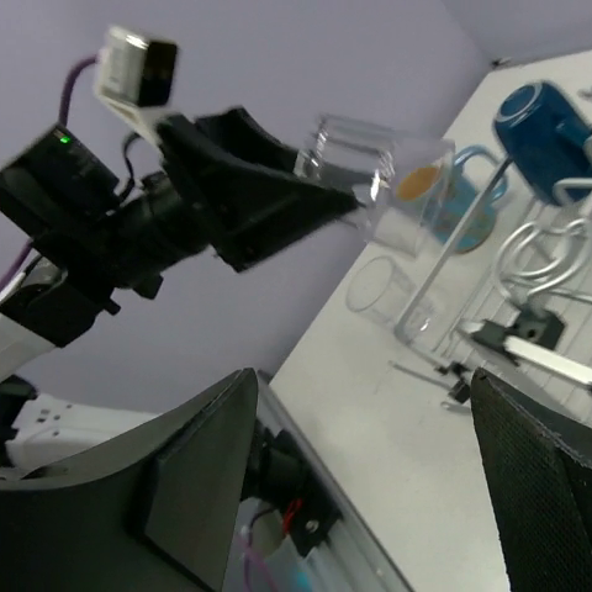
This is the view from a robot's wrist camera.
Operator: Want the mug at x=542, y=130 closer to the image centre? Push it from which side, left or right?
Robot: right
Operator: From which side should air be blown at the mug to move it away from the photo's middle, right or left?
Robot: left
